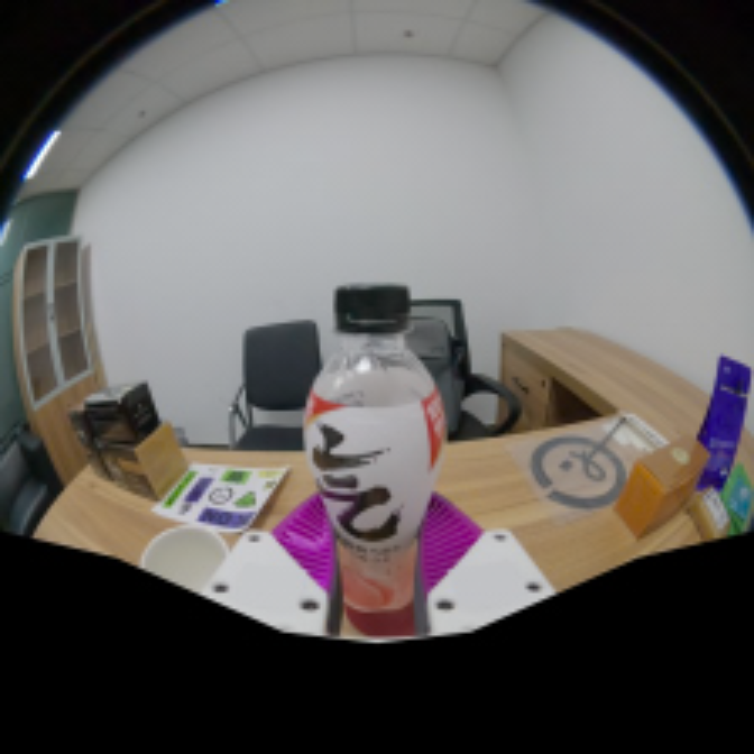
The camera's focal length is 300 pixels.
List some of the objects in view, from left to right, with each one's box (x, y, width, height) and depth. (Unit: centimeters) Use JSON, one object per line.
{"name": "brown cardboard box", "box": [98, 424, 90, 78], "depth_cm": 31.9}
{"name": "white cup", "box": [141, 525, 88, 67], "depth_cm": 17.9}
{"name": "sticker sheet", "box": [151, 465, 138, 67], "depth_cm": 34.8}
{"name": "black office chair", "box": [229, 320, 94, 131], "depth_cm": 124.9}
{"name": "black office chair", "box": [407, 300, 115, 141], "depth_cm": 99.3}
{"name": "wooden cabinet", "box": [502, 340, 97, 91], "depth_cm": 78.9}

